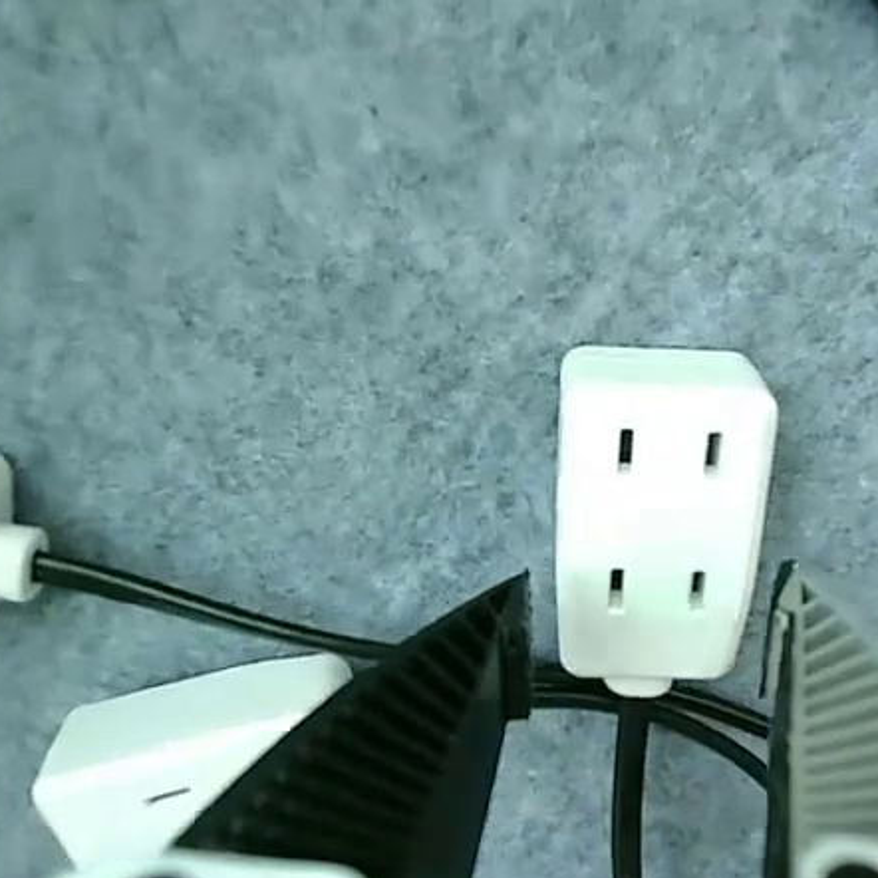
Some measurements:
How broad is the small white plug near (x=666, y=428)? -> Approximately 3.0 cm
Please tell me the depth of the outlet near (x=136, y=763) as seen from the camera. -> Approximately 14.4 cm
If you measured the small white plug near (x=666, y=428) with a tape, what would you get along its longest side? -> Approximately 5.7 cm
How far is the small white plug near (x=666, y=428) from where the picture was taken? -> Approximately 12.6 cm
